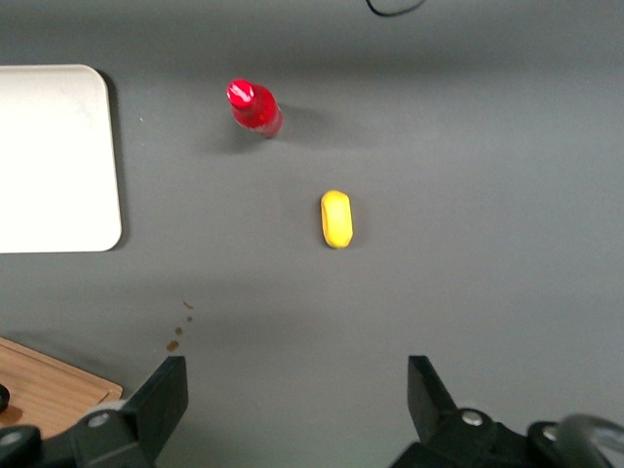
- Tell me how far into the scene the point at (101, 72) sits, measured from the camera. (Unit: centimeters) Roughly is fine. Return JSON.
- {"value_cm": 53}
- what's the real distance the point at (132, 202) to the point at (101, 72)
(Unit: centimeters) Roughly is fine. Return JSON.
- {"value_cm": 19}
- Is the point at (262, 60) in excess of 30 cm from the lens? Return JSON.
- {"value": true}
